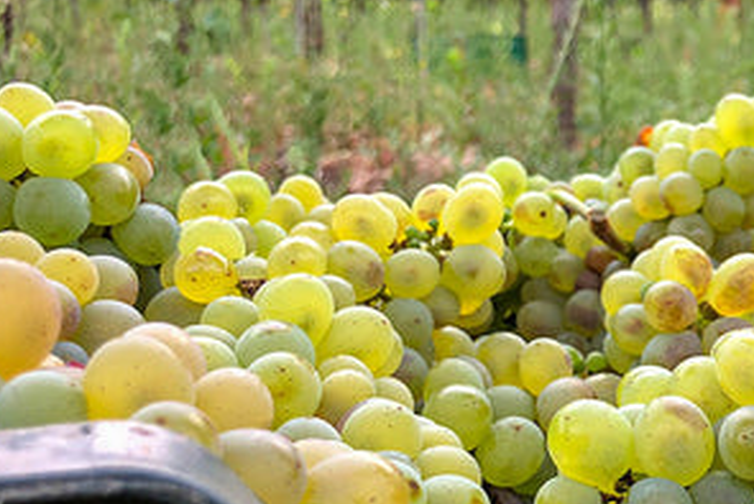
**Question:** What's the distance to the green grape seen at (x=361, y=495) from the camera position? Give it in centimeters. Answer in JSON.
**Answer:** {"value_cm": 26.1}

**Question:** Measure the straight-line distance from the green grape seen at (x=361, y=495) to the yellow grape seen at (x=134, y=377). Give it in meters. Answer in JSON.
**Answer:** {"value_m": 0.041}

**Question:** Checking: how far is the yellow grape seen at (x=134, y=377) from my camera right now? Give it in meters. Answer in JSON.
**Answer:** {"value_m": 0.242}

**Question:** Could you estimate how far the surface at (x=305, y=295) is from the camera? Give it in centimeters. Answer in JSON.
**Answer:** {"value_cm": 34.1}

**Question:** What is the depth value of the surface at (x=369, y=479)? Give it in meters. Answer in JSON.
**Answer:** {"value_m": 0.262}

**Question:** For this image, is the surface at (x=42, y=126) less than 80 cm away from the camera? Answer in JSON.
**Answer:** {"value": true}

